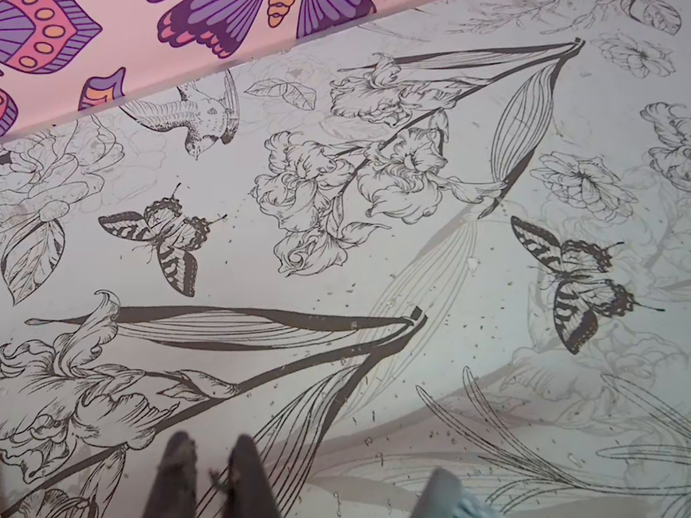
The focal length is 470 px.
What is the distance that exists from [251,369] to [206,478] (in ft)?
0.193

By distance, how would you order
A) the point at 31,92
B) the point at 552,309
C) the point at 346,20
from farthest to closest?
the point at 346,20, the point at 31,92, the point at 552,309

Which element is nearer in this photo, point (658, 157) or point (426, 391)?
point (426, 391)

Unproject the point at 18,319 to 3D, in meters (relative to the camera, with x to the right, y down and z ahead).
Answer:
(-0.208, 0.039, 0.271)

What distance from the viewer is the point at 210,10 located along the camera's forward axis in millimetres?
421

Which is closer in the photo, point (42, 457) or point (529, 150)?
point (42, 457)

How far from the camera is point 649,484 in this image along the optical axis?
0.289 metres

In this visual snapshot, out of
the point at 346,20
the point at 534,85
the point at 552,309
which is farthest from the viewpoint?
the point at 346,20

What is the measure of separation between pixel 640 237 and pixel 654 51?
22.1 cm

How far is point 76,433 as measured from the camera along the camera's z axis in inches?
9.66

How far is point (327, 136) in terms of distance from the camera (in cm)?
39.7

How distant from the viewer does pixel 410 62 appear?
1.520 feet

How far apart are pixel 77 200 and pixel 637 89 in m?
0.472

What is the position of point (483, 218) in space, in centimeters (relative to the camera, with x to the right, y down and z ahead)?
(9.0, -2.9, 36.8)

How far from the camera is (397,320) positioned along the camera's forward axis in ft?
1.035

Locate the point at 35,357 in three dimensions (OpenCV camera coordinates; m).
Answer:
(-0.188, 0.058, 0.262)

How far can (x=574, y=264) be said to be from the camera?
1.167ft

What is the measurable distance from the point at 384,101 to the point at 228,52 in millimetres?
171

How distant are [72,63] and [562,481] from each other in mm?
442

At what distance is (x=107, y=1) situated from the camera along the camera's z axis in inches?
14.03

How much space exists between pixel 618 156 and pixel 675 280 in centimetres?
10.2

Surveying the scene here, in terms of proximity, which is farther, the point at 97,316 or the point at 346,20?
the point at 346,20

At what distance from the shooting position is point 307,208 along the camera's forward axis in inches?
13.87
